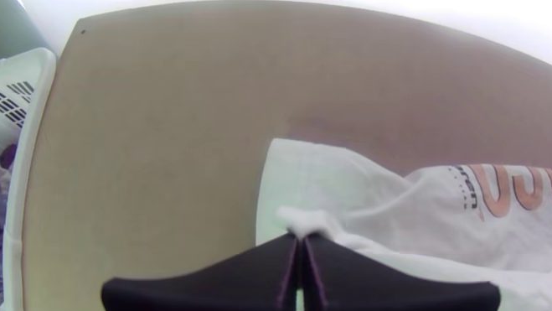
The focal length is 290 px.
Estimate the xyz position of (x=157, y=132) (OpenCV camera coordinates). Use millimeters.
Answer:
(-101, -20, 233)

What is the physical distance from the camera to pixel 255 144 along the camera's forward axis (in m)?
0.23

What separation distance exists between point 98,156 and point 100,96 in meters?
0.06

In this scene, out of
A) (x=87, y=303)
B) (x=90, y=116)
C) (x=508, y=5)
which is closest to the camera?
(x=87, y=303)

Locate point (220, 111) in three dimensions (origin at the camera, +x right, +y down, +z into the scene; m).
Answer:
(-0.046, -0.037, 0.237)

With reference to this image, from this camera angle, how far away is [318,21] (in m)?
0.26

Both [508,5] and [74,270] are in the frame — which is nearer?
[74,270]

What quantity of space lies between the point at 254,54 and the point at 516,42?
0.39m

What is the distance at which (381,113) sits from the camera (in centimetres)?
23.5

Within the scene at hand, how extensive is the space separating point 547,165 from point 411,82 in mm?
198

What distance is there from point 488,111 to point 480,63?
62 millimetres

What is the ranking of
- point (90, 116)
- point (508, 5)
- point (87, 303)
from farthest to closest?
1. point (508, 5)
2. point (90, 116)
3. point (87, 303)

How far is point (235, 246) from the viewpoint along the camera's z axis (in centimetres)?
20.7

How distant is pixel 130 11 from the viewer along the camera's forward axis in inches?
10.91

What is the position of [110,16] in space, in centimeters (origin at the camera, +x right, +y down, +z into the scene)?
(-20.3, -16.7, 27.7)

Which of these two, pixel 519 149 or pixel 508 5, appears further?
pixel 508 5

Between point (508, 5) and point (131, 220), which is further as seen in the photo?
point (508, 5)

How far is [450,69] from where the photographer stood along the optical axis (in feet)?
0.82

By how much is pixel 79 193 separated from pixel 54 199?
0.119 feet

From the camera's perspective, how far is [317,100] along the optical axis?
239 millimetres

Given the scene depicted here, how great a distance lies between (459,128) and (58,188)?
1.271 feet

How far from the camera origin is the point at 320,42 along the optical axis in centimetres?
25.6

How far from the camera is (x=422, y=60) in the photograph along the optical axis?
0.25 m
